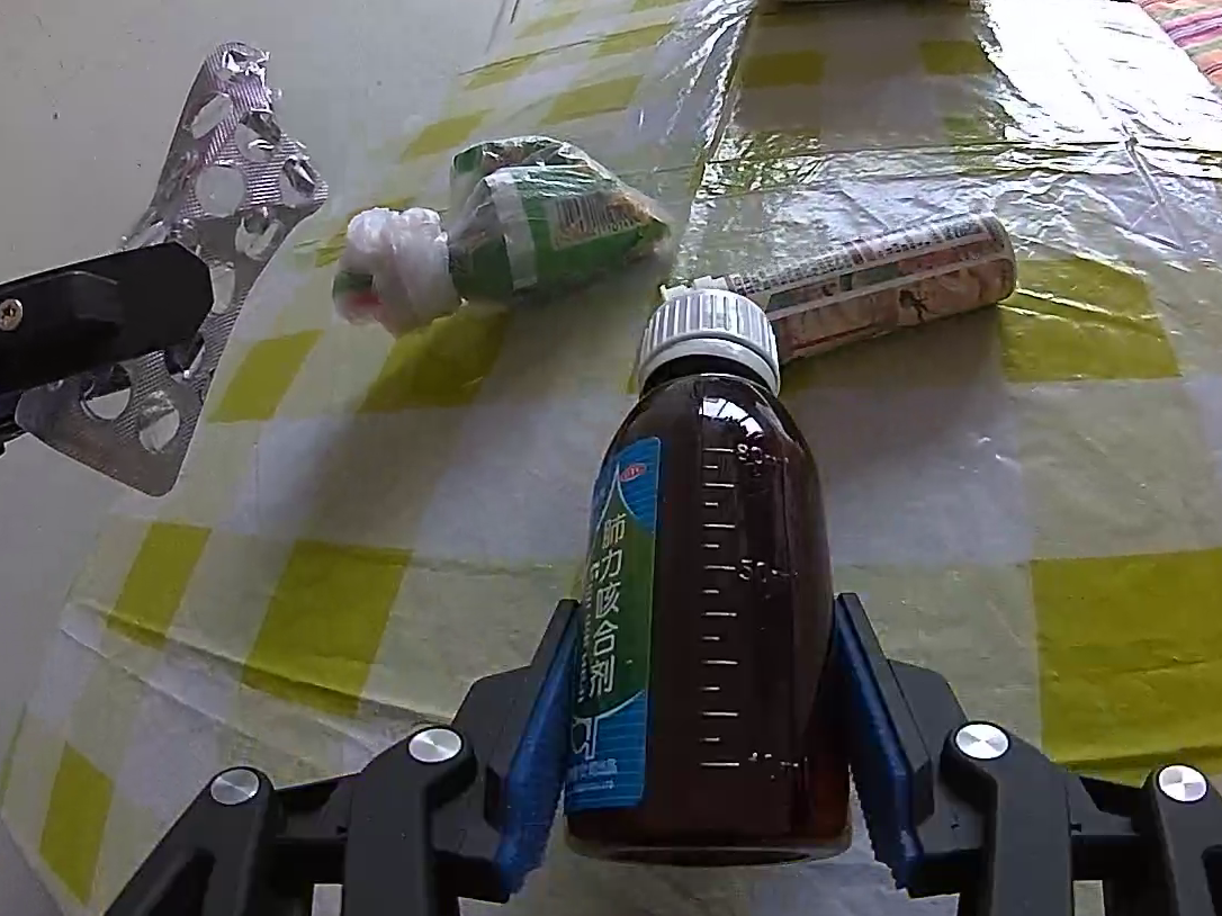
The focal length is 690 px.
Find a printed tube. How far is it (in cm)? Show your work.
Pixel: (888, 280)
Opposite edges: (848, 242), (872, 338)
Apparent size = sqrt((872 - 848)^2 + (338 - 242)^2) = 99 px
Real size: about 2.8 cm
Depth = focal length * real size / apparent size = 690 * 2.8 / 99 = 19.5 cm
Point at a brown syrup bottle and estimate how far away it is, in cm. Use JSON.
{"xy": [719, 608], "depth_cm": 9.3}
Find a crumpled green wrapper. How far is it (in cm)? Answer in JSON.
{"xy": [527, 232], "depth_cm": 21.8}
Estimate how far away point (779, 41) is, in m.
0.385
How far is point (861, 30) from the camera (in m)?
0.373
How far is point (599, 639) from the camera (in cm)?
9.7
